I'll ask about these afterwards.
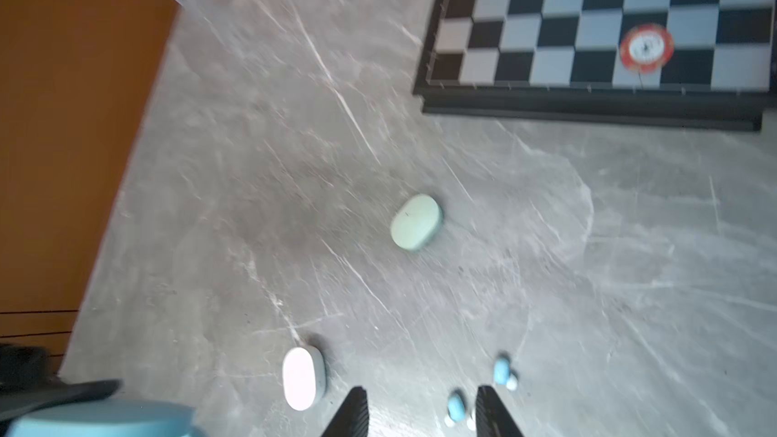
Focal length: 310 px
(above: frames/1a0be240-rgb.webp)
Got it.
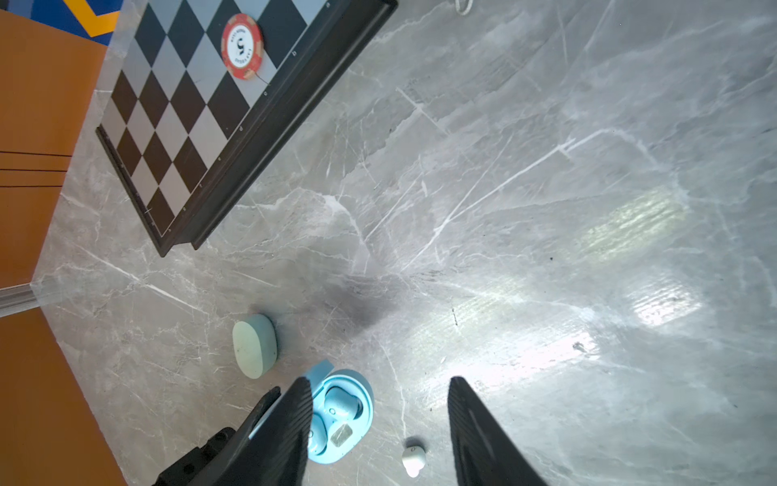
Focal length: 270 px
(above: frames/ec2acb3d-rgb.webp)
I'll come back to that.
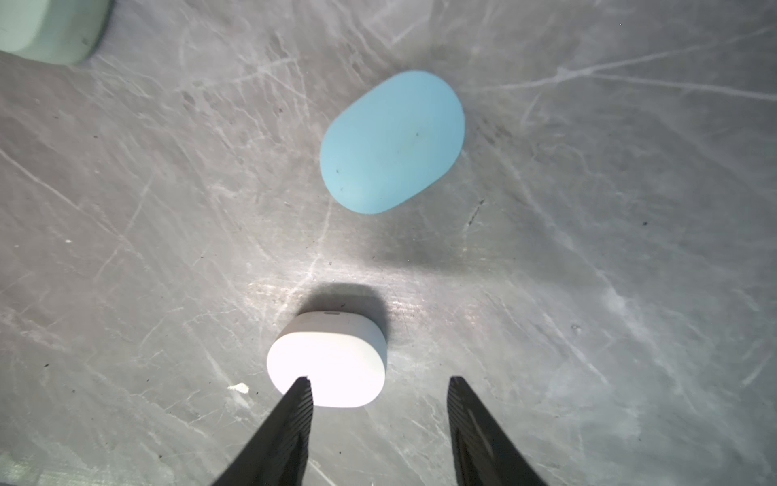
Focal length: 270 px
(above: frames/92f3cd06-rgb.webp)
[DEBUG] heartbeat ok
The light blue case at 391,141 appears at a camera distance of 10.5 cm.
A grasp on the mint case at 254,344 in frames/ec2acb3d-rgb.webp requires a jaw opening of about 4.5 cm.
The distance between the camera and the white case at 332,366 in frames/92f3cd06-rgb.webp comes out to 13.3 cm.
